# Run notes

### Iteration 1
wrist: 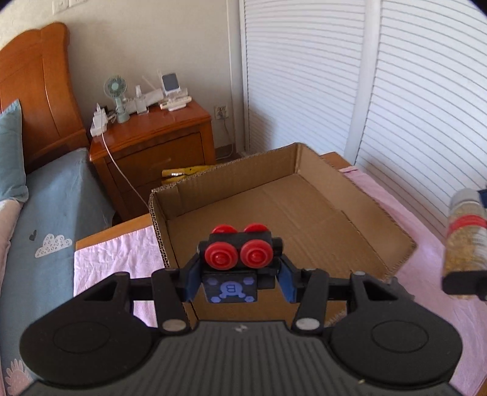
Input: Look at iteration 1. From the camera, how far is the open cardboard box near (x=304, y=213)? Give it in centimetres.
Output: 32.7 cm
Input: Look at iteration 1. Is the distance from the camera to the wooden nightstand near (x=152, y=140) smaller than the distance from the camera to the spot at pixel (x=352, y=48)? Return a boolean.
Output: false

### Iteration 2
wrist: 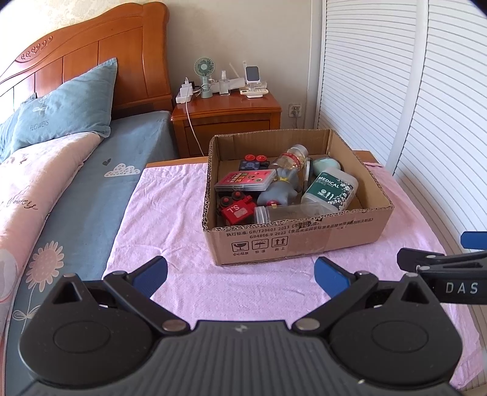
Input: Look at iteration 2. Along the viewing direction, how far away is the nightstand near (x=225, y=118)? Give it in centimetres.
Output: 90.8 cm
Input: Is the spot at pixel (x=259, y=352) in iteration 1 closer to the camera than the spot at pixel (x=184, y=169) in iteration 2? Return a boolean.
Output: true
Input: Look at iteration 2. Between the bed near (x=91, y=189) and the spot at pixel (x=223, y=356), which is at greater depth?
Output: the bed near (x=91, y=189)
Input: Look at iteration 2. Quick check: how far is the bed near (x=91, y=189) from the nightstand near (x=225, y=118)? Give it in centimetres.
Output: 59.9 cm
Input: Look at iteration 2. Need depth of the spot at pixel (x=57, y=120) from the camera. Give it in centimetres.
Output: 70.7 cm
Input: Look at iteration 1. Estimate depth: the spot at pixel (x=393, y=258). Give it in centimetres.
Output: 23.4 cm
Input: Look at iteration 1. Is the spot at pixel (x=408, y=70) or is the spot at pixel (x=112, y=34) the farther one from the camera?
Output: the spot at pixel (x=112, y=34)
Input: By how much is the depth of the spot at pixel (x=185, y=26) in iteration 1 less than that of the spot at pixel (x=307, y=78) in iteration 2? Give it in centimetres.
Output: 35.2 cm
